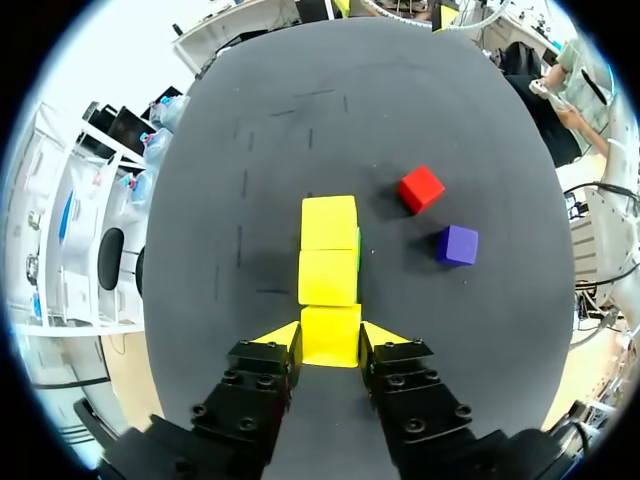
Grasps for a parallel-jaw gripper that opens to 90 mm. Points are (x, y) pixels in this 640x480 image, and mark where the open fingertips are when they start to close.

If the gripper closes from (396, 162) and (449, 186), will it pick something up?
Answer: No

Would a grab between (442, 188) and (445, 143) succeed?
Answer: No

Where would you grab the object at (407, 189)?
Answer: [[387, 186], [443, 209]]

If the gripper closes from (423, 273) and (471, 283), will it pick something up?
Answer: No

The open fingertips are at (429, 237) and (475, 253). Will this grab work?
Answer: Yes

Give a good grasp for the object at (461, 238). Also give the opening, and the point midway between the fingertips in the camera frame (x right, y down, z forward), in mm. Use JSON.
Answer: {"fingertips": [[426, 246], [476, 256]], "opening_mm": 58, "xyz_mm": [119, 7, 178]}

